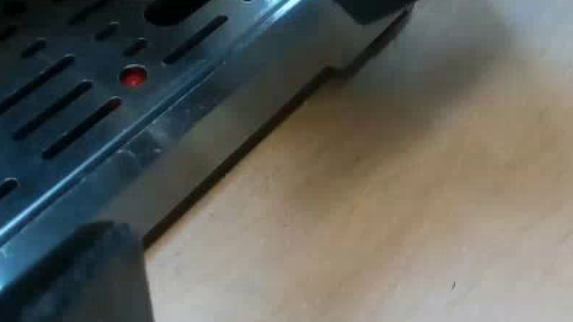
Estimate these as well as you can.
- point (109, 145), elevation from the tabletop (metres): 0.056
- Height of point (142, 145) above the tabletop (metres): 0.054
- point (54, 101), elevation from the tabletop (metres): 0.056
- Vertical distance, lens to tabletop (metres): 0.311
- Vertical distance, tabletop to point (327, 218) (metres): 0.000
